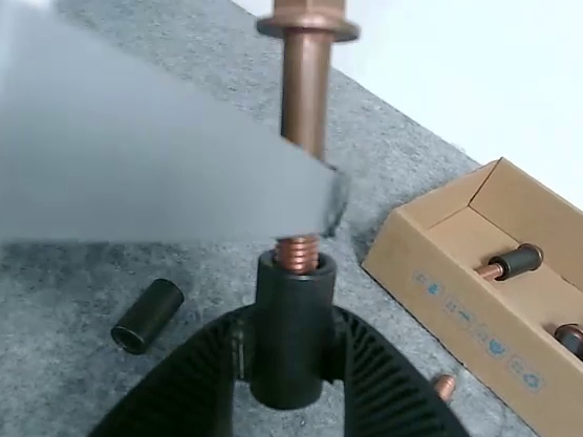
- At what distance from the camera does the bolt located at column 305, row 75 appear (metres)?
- It's 0.09 metres away.
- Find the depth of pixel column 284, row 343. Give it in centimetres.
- Close to 11 centimetres.
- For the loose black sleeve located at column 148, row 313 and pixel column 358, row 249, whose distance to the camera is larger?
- My answer is pixel column 358, row 249.
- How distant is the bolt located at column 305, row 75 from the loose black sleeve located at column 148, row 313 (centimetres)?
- approx 16 centimetres
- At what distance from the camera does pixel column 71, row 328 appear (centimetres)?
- The depth is 22 centimetres.
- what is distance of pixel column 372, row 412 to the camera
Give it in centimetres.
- That's 9 centimetres.
